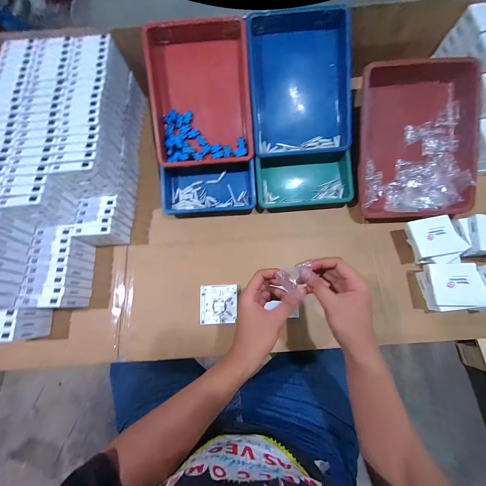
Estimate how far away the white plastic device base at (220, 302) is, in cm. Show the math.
Edge pixels: (218, 285), (218, 325)
Actual size ≈ 9.4 cm
Size in pixels = 325 - 285 = 40 px
Focal length ≈ 210 px
Distance = focal length × actual size / size in pixels = 210 × 9.4 / 40 = 49.4 cm
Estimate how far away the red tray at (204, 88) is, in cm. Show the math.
Edge pixels: (198, 20), (198, 166)
Actual size ≈ 36.5 cm
Size in pixels = 166 - 20 = 146 px
Distance = focal length × actual size / size in pixels = 210 × 36.5 / 146 = 52.5 cm
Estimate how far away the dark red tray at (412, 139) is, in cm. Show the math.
Edge pixels: (421, 58), (421, 218)
Actual size ≈ 38.6 cm
Size in pixels = 218 - 58 = 160 px
Distance = focal length × actual size / size in pixels = 210 × 38.6 / 160 = 50.7 cm
